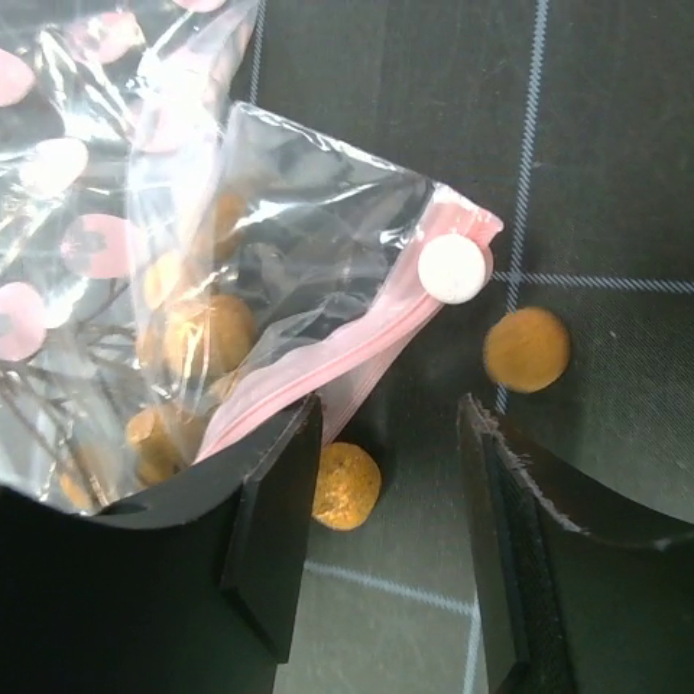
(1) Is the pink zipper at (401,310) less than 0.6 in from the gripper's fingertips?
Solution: no
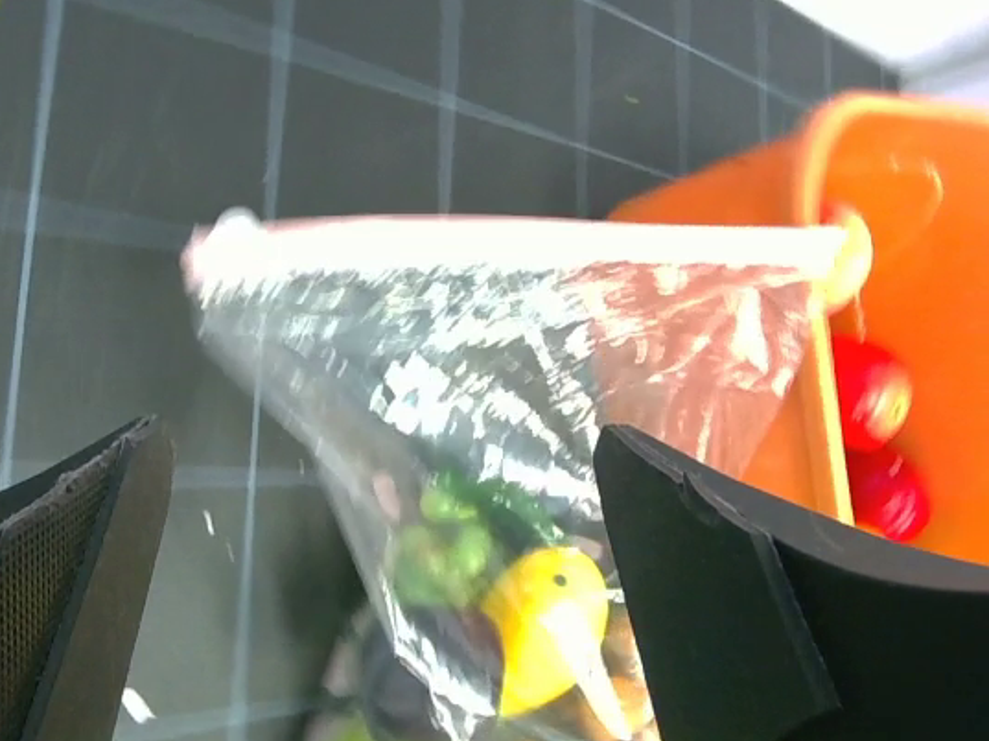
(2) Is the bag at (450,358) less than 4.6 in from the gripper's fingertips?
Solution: no
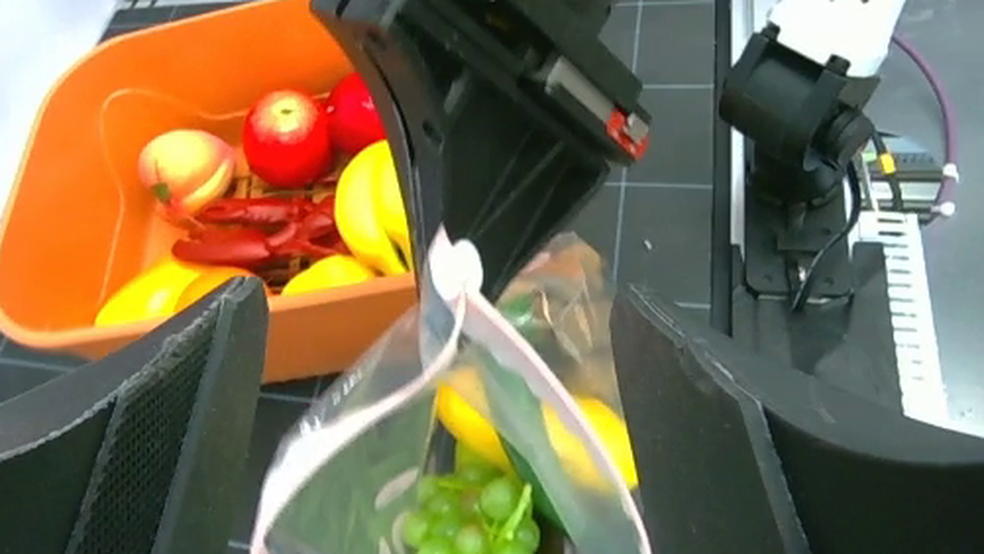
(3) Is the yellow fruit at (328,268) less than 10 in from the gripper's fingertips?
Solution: no
